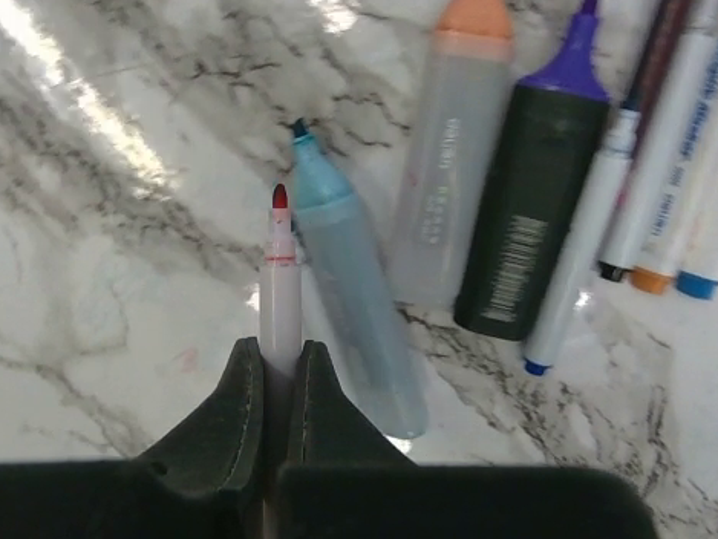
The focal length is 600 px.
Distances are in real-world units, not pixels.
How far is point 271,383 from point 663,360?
0.143 m

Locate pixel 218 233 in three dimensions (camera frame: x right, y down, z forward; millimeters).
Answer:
(-46, -12, 195)

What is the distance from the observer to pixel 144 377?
20.8cm

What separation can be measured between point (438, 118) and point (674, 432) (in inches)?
5.19

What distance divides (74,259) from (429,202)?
12.1 centimetres

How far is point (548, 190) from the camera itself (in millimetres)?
173

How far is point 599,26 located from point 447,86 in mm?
48

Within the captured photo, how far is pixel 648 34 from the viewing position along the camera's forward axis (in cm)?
17.1

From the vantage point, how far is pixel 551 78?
0.546 feet

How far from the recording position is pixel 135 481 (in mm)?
39

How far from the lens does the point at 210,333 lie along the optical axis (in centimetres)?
20.3

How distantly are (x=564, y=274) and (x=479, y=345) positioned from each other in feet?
0.121

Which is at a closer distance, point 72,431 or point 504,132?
point 504,132

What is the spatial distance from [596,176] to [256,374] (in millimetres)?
112

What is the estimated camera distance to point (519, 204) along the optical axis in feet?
0.575

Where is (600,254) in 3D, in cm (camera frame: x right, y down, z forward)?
(7.2, -0.4, 18.5)

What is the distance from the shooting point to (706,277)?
0.181m

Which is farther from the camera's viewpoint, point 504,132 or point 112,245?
point 112,245

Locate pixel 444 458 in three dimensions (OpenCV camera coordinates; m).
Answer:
(0.030, 0.066, 0.212)

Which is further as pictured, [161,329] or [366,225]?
[161,329]

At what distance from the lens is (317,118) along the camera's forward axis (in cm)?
18.5
